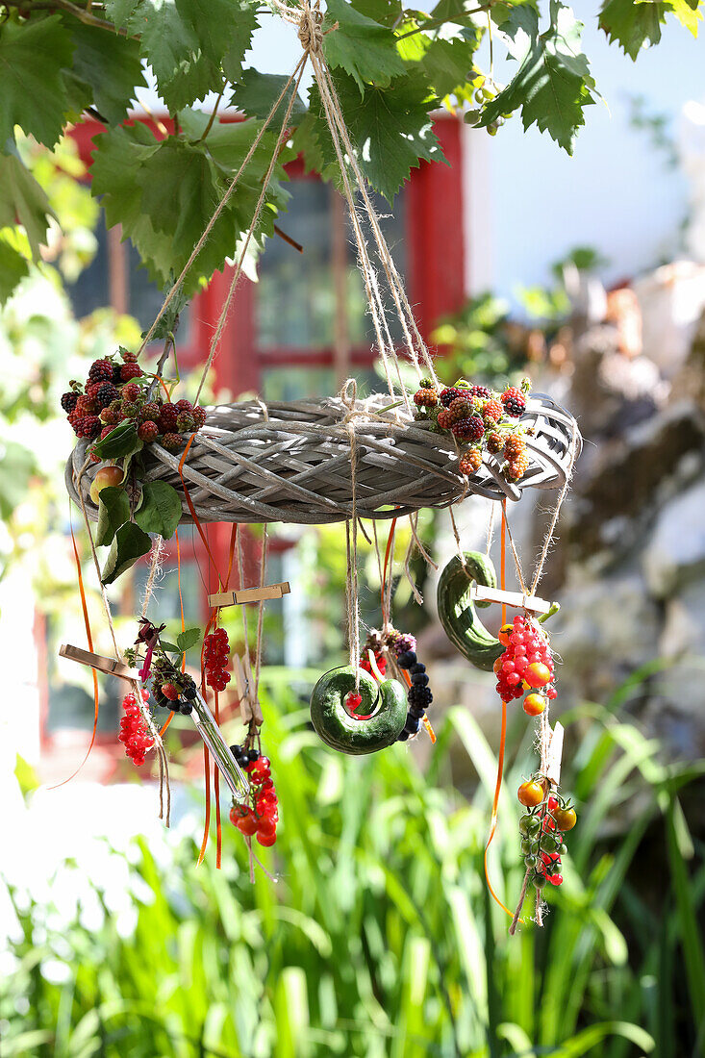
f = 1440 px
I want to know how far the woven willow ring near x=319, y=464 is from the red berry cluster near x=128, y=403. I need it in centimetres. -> Roughly 15.9 centimetres in a straight line.
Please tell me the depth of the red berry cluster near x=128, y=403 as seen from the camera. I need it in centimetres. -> I'd estimate 110.0 centimetres.
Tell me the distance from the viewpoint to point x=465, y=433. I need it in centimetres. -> 106.0 centimetres or so.
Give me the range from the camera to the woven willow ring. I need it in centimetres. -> That's 106.5 centimetres.
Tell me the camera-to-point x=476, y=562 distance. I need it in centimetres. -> 125.5 centimetres.
